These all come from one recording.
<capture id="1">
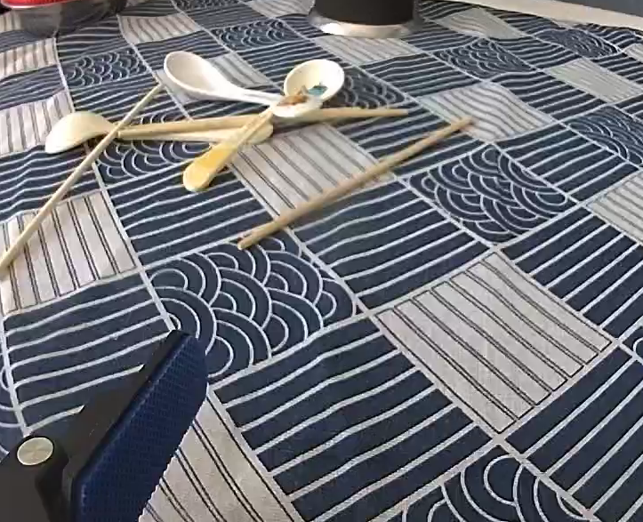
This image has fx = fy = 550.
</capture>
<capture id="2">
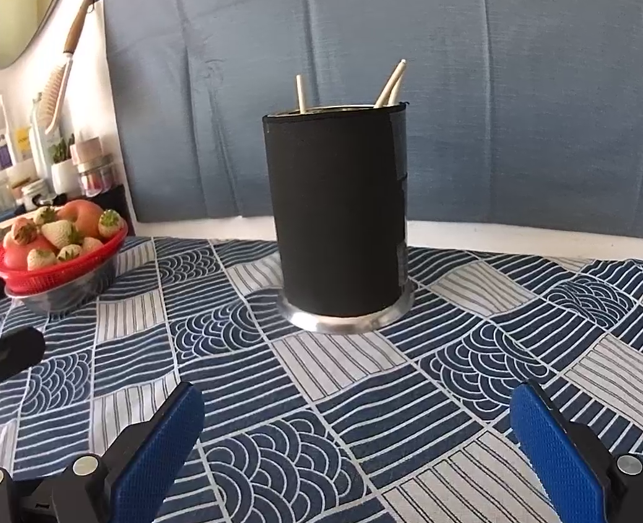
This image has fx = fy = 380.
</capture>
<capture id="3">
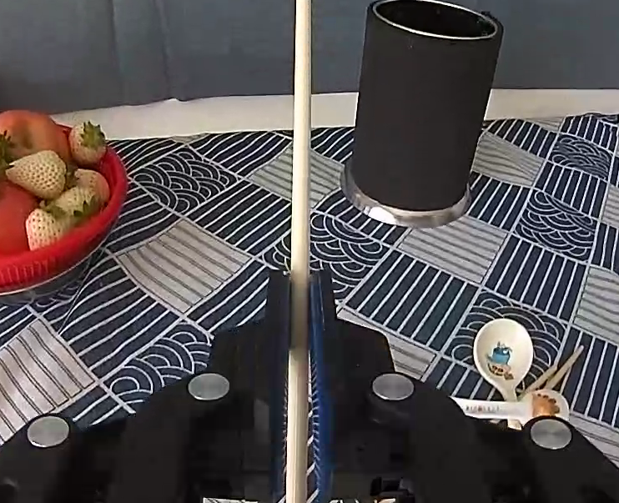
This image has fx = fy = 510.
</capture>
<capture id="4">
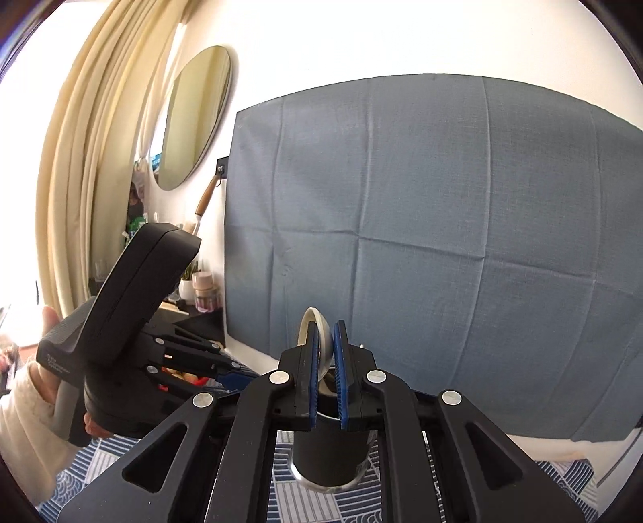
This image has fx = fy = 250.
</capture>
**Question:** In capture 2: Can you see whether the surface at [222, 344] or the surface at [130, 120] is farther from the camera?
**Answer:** The surface at [130, 120]

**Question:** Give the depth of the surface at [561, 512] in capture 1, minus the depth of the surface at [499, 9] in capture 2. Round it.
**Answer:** -6 inches

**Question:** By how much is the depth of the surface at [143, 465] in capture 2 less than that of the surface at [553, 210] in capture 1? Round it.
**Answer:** 8 inches

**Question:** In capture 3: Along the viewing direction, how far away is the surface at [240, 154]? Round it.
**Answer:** 19 inches

